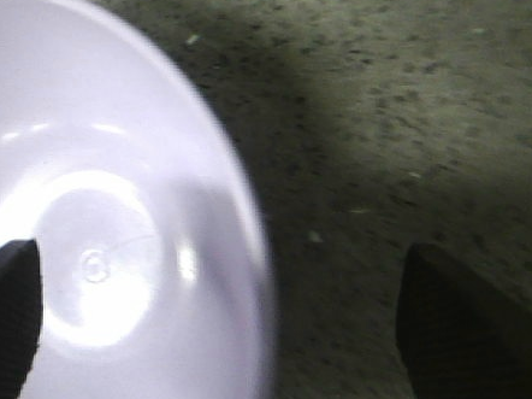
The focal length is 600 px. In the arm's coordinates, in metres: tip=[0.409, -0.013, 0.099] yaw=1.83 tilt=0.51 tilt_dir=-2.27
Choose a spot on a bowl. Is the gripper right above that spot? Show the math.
Bowl: pixel (11, 112)
Going straight down, the gripper lands at: (232, 284)
Offset right in the picture: about -0.064 m
Offset up in the picture: about 0.038 m
Picture right, in the arm's axes = (cos(yaw), sin(yaw)) = (cos(1.83), sin(1.83)) = (-0.256, 0.967)
Picture up, in the arm's axes = (-sin(yaw), cos(yaw)) = (-0.967, -0.256)
Move = offset right * picture right + offset up * picture up = -0.064 * (-0.256, 0.967) + 0.038 * (-0.967, -0.256) = (-0.020, -0.072) m
Target = tip + move = (0.409, -0.013) + (-0.020, -0.072) = (0.389, -0.085) m
Length of the move = sqrt((-0.020)^2 + (-0.072)^2) = 0.075 m
Lined up (within 0.02 m)? 0.075 >= 0.02, so no
